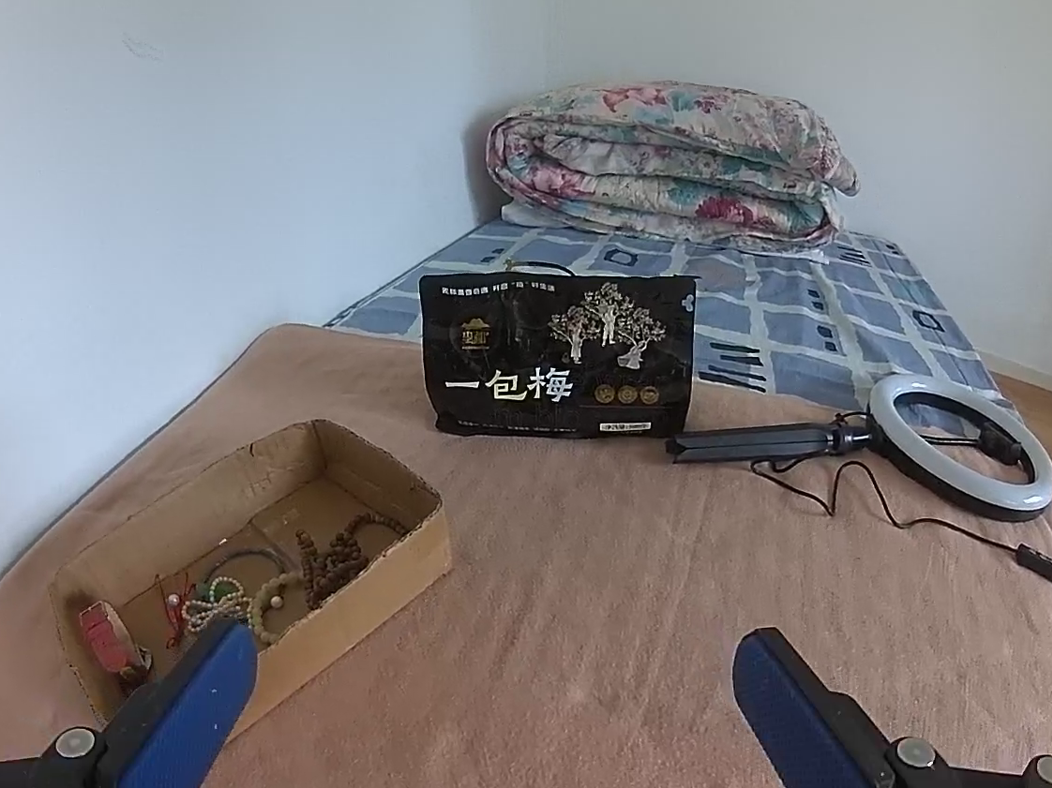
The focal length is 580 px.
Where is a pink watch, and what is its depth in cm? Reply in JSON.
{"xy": [111, 639], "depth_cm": 28.8}
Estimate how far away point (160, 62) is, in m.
0.437
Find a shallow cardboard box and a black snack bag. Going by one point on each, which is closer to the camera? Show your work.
Shallow cardboard box: pixel (383, 564), depth ≈ 33.4 cm
Black snack bag: pixel (561, 358), depth ≈ 49.3 cm
Comparison: 33.4 < 49.3
Answer: shallow cardboard box
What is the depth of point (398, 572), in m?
0.350
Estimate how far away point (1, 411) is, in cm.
39.1
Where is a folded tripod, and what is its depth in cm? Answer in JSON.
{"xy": [766, 443], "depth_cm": 47.0}
